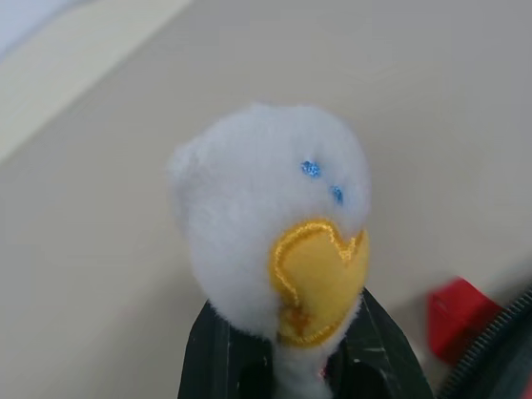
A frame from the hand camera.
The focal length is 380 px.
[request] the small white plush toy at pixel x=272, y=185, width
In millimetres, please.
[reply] ~32 millimetres
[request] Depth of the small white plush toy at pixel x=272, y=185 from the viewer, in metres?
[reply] ~0.063 metres
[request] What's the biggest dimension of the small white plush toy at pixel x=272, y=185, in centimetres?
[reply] ~4.9 centimetres
